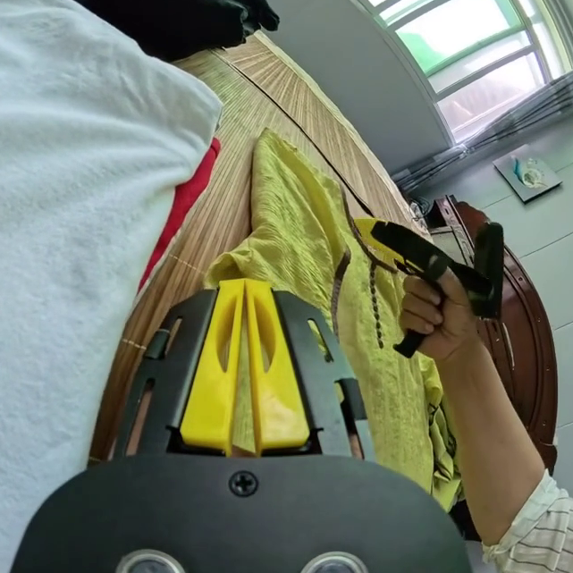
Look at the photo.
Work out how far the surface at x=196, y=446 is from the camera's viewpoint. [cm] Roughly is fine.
Around 6 cm.

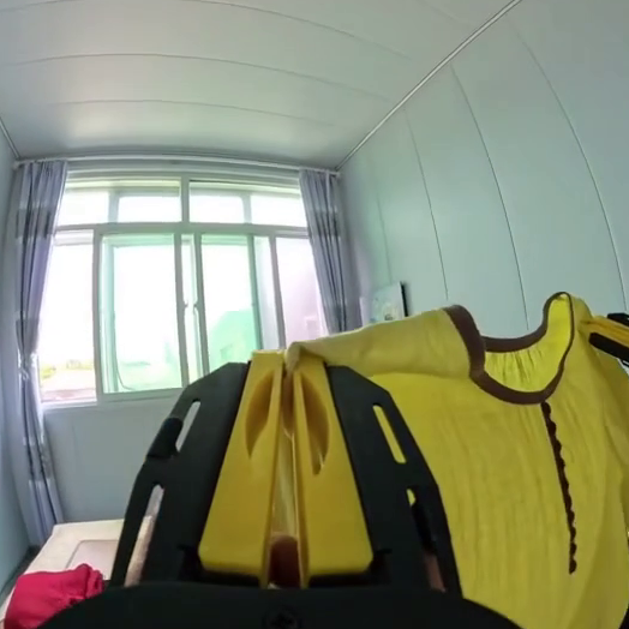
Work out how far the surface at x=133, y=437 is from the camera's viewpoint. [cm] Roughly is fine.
Around 273 cm.

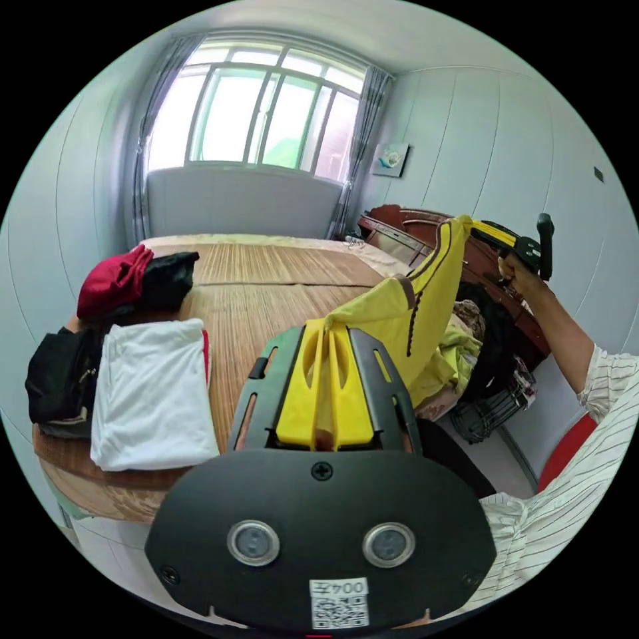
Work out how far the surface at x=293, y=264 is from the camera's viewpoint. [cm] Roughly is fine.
Around 140 cm.

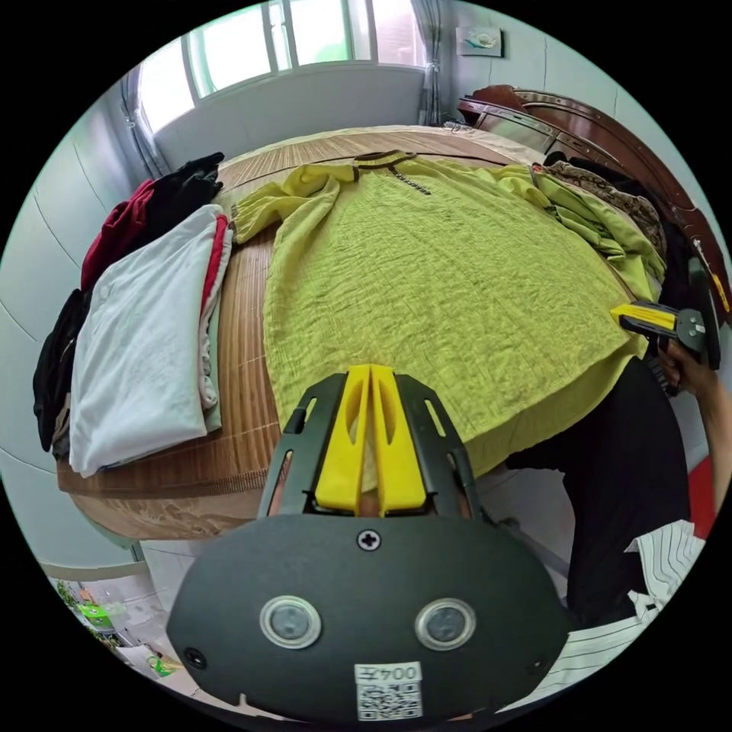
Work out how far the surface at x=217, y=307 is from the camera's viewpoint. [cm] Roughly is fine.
Around 27 cm.

